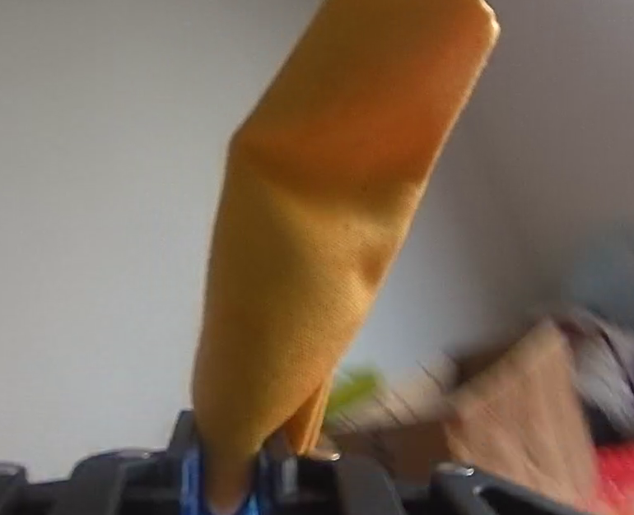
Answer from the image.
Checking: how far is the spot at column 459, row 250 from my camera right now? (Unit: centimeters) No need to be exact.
About 167 centimeters from the camera.
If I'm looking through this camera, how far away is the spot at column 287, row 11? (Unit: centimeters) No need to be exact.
It's roughly 163 centimeters from the lens.
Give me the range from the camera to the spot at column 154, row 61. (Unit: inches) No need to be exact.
Somewhere near 54 inches.
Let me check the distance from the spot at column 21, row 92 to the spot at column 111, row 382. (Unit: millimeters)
They're about 648 millimeters apart.
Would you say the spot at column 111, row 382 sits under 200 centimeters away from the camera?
Yes.
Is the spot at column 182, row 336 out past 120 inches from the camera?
No.
